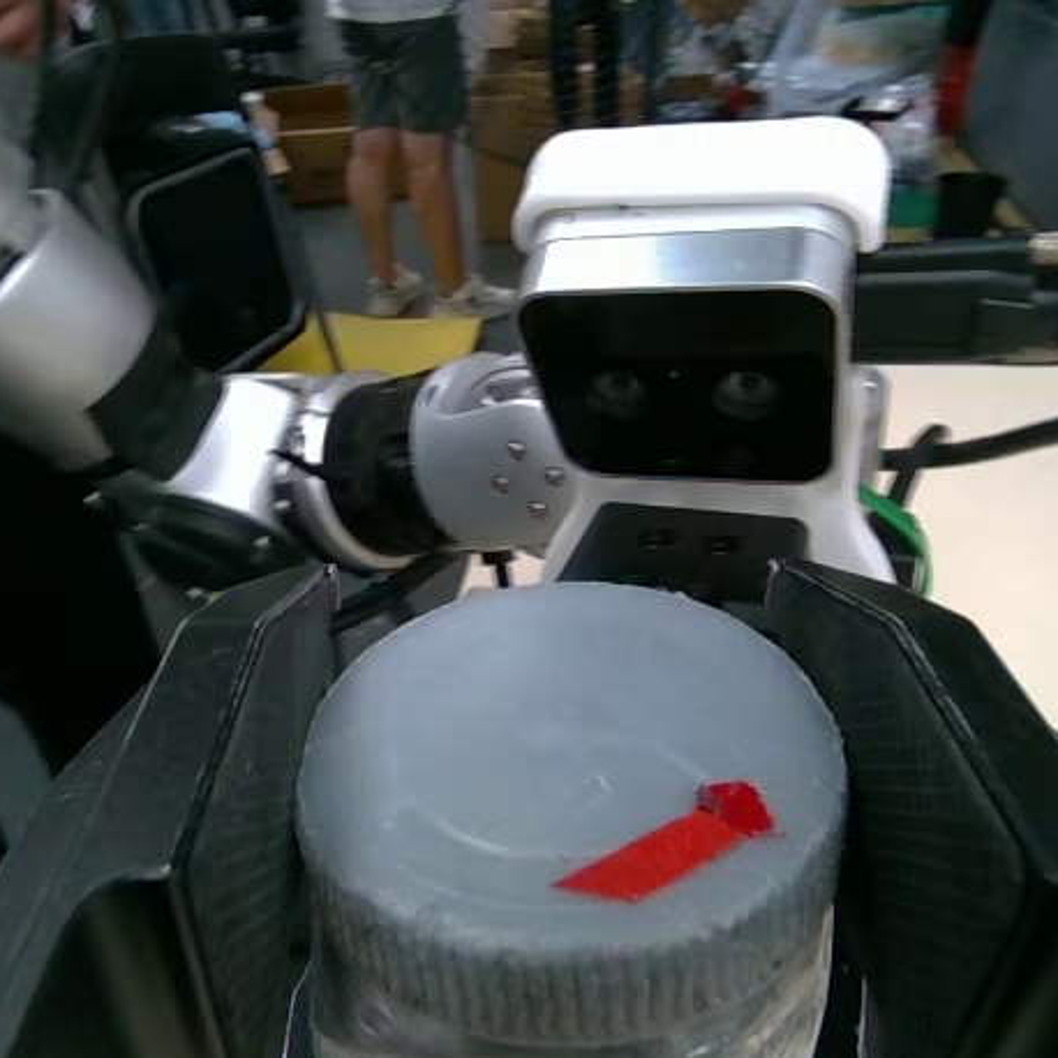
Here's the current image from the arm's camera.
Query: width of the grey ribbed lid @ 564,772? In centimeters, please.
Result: It measures about 4cm.
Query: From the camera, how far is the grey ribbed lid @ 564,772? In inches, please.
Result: Its depth is about 3in.
